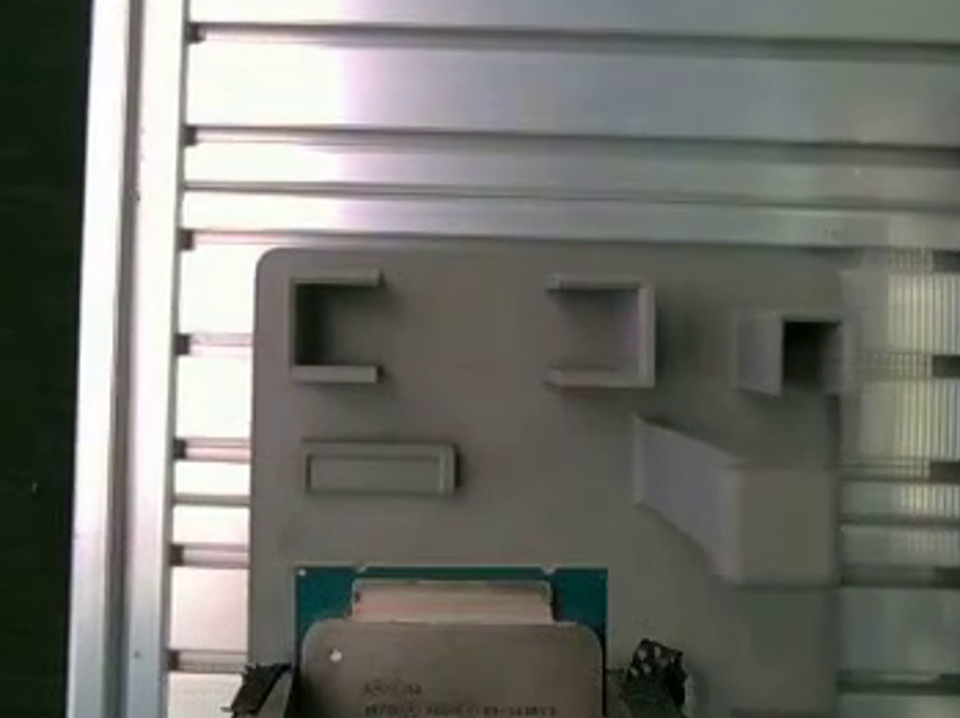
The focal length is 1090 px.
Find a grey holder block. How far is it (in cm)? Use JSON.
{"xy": [763, 526], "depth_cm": 26.5}
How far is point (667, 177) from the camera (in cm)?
41.4
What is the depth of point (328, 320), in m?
0.408
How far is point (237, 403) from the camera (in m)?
0.414
